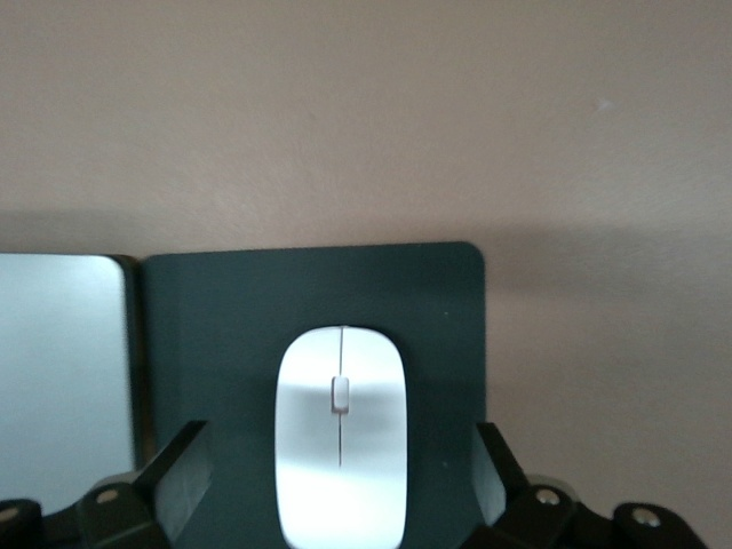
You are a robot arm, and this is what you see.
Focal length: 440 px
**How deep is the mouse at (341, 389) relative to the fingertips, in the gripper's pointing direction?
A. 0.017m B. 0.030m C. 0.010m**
B

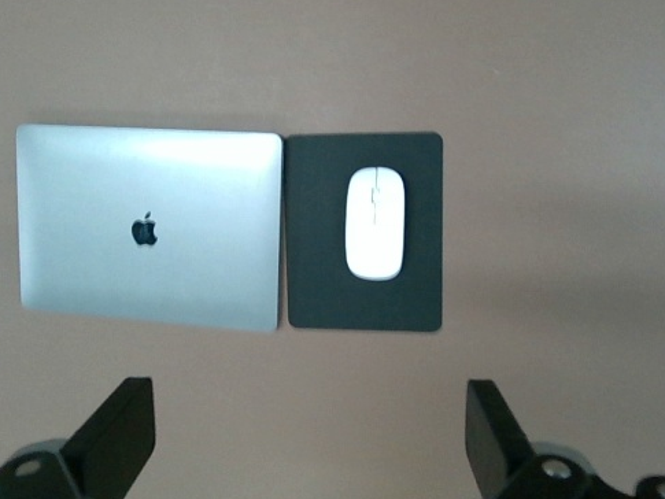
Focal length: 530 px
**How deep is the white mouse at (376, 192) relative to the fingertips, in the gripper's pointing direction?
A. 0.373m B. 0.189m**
A

